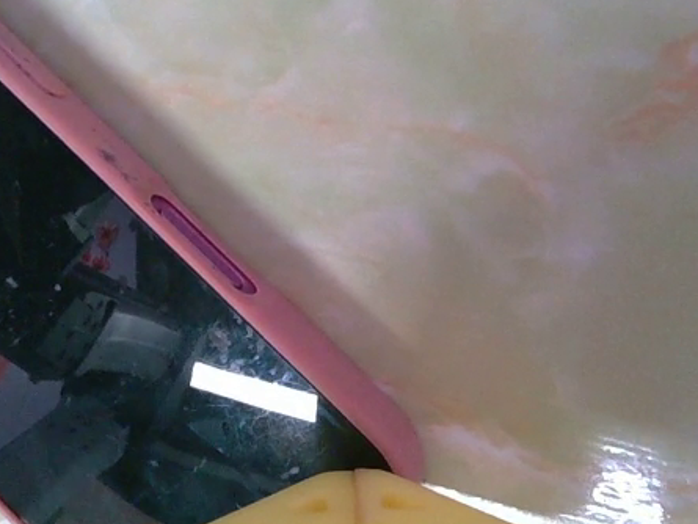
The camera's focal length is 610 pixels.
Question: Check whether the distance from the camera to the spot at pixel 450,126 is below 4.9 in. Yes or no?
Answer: Yes

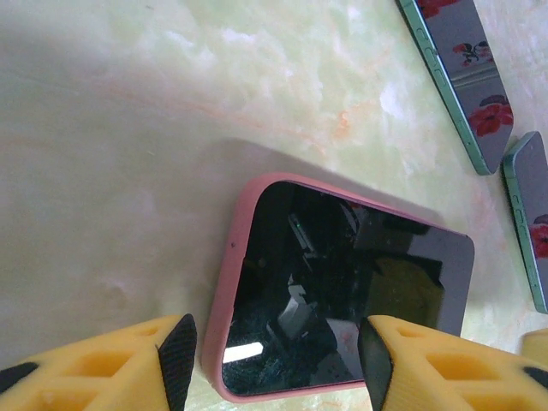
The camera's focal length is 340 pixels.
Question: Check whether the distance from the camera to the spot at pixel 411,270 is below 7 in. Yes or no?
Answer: Yes

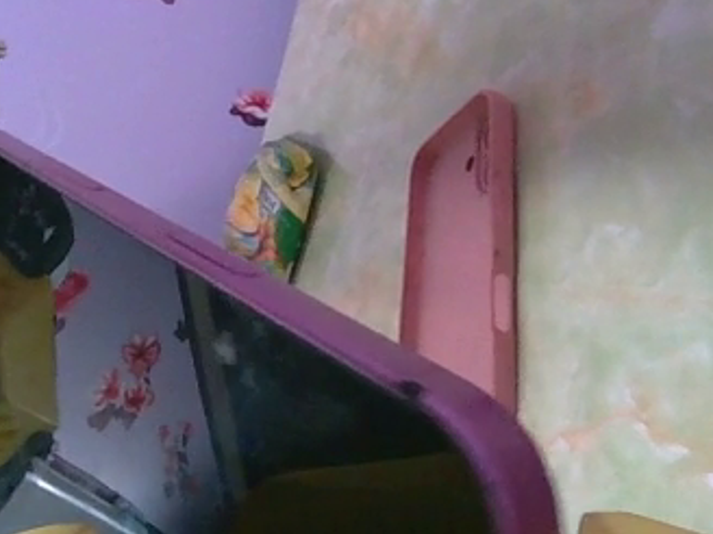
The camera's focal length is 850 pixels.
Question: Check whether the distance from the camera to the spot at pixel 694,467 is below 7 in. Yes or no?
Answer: No

